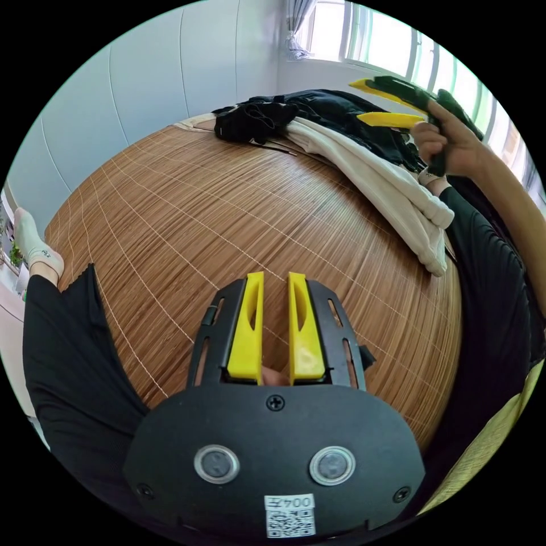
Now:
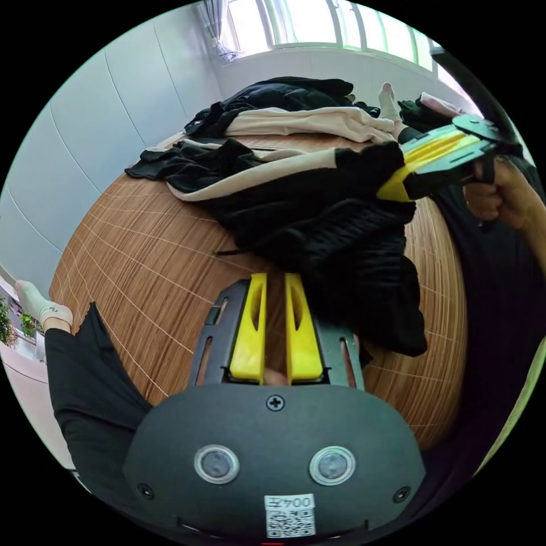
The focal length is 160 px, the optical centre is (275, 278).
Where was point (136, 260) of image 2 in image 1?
[159, 234]
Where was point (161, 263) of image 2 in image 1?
[193, 249]
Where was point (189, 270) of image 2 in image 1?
[230, 271]
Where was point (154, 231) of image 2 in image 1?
[189, 208]
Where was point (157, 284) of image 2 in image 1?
[184, 273]
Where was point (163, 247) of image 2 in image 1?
[198, 231]
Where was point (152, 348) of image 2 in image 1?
[164, 349]
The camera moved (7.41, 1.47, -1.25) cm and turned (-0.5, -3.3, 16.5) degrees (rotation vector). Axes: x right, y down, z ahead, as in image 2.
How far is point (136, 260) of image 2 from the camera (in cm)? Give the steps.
In image 1: (159, 234)
Lens distortion: too large to triangulate
Estimated depth ≈ 22.3 cm
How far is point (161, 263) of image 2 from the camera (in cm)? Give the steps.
In image 1: (193, 249)
Lens distortion: too large to triangulate
Estimated depth ≈ 21.3 cm
